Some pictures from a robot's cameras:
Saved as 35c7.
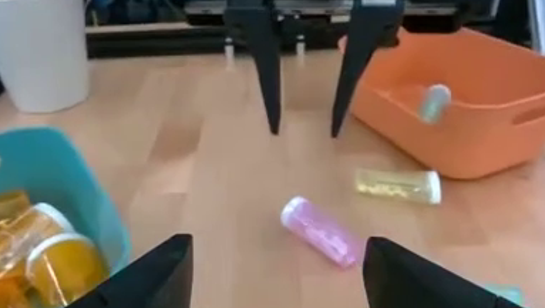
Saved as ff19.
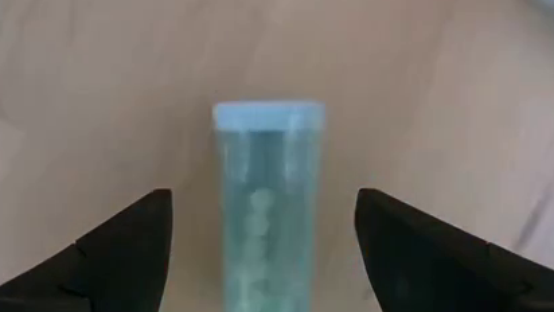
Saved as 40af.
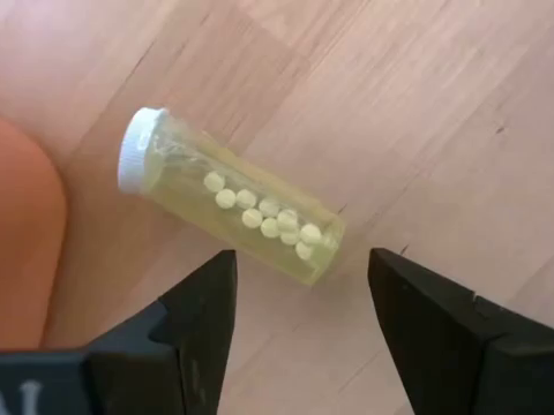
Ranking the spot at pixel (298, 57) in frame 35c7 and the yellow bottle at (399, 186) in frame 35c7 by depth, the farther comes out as the spot at pixel (298, 57) in frame 35c7.
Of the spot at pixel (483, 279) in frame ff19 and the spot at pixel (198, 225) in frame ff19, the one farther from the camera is the spot at pixel (198, 225) in frame ff19.
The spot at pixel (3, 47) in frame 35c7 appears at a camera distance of 51.3 cm.
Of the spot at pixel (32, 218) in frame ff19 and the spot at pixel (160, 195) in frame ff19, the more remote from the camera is the spot at pixel (32, 218) in frame ff19.
